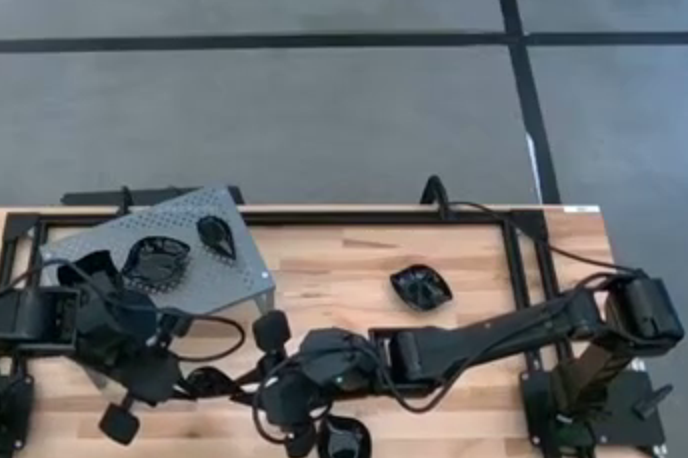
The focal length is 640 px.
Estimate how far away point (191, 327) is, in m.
0.818
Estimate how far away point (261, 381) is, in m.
0.803
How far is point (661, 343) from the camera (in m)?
0.655
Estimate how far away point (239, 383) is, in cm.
83.8
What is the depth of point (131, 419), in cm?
79.4
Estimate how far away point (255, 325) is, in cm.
78.5
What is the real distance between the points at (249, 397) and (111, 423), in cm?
18.0
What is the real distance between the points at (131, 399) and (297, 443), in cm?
21.9
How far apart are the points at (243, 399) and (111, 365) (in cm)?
18.0
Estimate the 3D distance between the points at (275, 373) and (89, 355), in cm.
22.6
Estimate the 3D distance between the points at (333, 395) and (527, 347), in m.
0.227
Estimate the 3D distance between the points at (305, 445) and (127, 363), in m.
0.246
